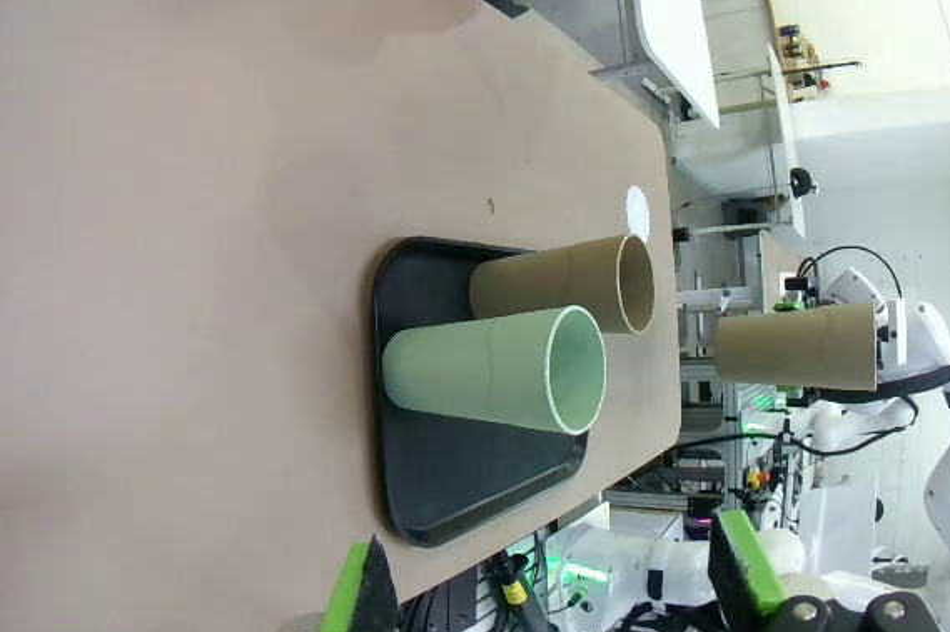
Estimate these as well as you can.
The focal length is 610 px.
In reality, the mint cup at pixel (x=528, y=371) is 7.1cm wide.
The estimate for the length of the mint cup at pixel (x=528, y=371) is 17.0cm.
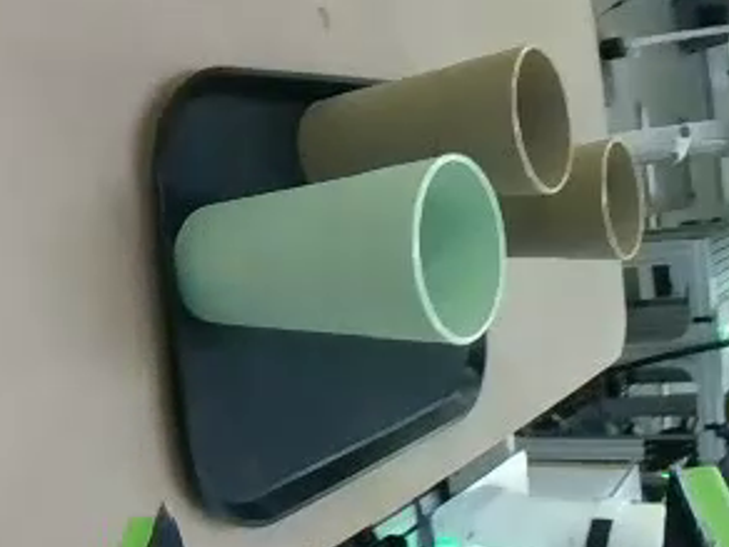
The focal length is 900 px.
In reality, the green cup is 7.1cm wide.
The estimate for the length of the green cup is 17.1cm.
